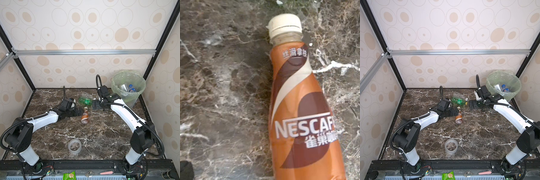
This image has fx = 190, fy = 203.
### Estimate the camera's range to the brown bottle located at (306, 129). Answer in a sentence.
The brown bottle located at (306, 129) has a depth from the camera of 5.8 inches.

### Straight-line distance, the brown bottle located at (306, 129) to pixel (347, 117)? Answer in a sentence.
Measured point to point, the brown bottle located at (306, 129) and pixel (347, 117) are 4.3 inches apart.

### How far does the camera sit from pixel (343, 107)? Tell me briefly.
The camera is separated from pixel (343, 107) by 9.1 inches.

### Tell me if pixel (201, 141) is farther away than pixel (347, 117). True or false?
false

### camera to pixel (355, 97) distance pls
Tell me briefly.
Measured from the camera, pixel (355, 97) is 9.4 inches away.

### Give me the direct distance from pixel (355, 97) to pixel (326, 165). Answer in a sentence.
The direct distance between pixel (355, 97) and pixel (326, 165) works out to 4.8 inches.

